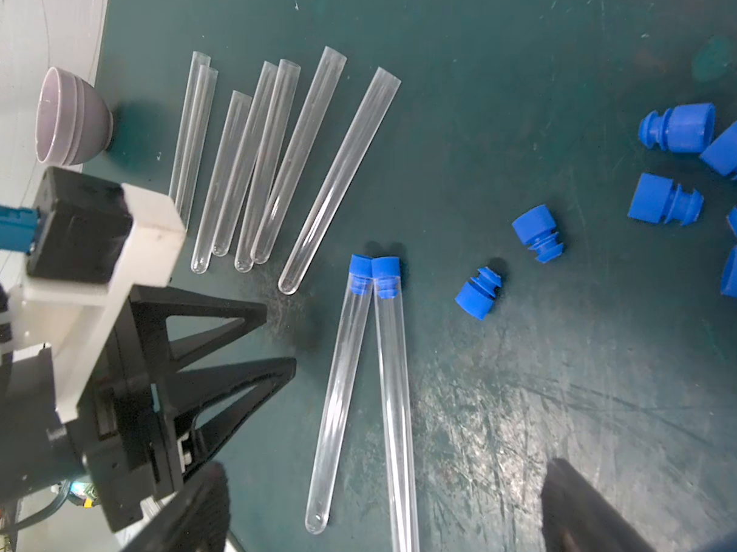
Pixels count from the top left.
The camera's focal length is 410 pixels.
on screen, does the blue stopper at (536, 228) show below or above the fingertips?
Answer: above
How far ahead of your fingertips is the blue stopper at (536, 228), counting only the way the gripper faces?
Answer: 0.101 m
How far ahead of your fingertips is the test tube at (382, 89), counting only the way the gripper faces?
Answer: 0.204 m
